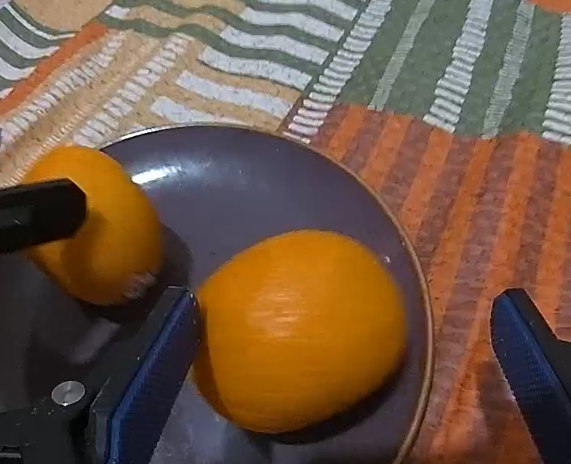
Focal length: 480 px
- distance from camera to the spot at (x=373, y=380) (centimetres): 12.9
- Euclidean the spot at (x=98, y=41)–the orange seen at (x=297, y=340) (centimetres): 28.5
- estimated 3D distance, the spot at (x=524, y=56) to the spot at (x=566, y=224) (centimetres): 11.4
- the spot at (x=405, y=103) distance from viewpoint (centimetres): 24.1
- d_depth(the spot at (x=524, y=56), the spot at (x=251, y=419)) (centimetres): 11.0
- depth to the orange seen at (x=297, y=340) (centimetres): 12.0
